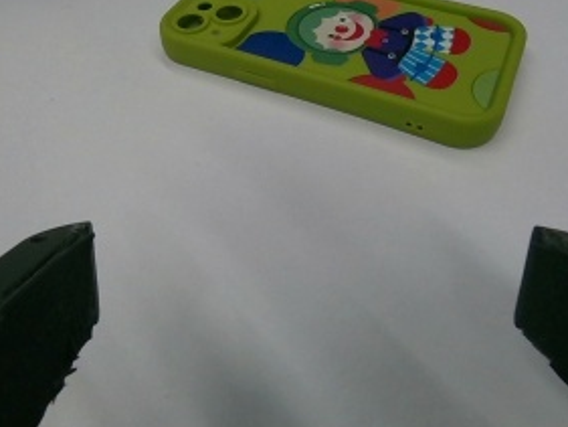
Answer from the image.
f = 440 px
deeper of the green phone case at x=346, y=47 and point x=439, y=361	the green phone case at x=346, y=47
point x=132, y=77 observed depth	19.5 cm
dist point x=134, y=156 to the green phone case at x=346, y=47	9.9 cm
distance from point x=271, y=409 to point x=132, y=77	15.2 cm
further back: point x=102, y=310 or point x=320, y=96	point x=320, y=96
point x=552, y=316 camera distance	8.0 cm
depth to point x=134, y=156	16.9 cm
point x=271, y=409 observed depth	11.9 cm
